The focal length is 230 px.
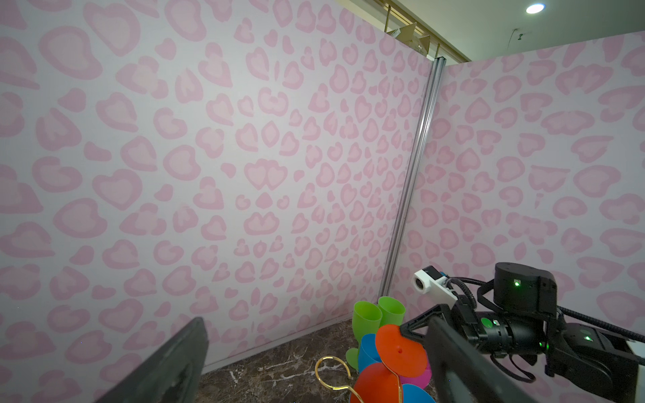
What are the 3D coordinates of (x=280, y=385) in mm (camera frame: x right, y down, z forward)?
(-88, 454, 596)

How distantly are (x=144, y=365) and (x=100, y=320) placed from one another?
0.593m

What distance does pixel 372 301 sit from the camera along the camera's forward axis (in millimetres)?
1006

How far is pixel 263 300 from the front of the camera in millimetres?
688

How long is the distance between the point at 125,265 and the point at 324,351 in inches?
23.11

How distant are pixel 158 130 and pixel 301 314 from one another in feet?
2.167

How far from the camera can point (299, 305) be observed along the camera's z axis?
77.0 centimetres

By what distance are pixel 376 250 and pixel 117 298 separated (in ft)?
2.679

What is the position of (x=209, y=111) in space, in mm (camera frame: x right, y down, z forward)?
(-229, -185, 497)

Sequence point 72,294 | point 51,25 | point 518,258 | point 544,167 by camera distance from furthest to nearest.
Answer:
point 518,258 → point 544,167 → point 72,294 → point 51,25

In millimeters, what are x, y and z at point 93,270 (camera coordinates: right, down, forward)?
(-437, 127, 447)

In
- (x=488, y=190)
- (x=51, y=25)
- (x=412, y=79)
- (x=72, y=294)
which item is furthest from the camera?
(x=412, y=79)

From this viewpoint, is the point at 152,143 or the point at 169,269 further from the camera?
the point at 169,269

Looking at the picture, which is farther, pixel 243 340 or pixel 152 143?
pixel 243 340

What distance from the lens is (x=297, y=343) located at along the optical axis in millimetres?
727

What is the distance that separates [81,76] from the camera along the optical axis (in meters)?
0.379

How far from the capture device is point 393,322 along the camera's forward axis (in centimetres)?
67.9

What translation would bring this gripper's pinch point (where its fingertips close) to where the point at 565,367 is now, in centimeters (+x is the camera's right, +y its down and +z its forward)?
(32.7, 15.0, 19.7)

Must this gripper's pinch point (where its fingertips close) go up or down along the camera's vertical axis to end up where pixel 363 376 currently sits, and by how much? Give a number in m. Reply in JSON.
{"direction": "down", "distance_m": 0.237}

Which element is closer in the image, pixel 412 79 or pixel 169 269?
pixel 169 269

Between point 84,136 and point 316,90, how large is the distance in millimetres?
504

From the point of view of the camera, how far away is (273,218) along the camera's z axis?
2.114ft

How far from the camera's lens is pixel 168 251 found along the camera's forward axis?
514mm

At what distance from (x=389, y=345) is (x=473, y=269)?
590 mm

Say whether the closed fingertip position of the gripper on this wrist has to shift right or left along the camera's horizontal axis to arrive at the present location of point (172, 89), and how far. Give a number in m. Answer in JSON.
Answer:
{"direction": "left", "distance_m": 0.282}

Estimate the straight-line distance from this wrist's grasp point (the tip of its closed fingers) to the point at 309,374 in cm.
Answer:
67.7

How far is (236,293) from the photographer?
0.632 meters
